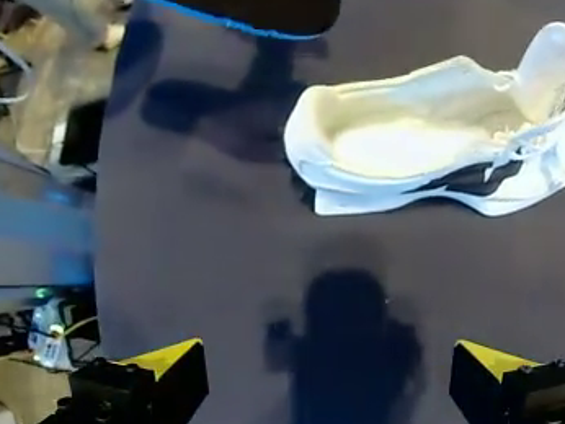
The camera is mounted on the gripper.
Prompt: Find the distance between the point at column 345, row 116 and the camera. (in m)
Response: 0.253 meters

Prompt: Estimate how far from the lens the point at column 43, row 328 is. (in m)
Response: 0.803 meters

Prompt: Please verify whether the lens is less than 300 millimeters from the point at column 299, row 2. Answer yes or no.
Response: Yes

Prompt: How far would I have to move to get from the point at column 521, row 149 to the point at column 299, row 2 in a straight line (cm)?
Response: 17.9 centimeters

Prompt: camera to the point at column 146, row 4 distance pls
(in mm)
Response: 396 millimeters

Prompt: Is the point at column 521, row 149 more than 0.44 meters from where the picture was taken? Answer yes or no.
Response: No

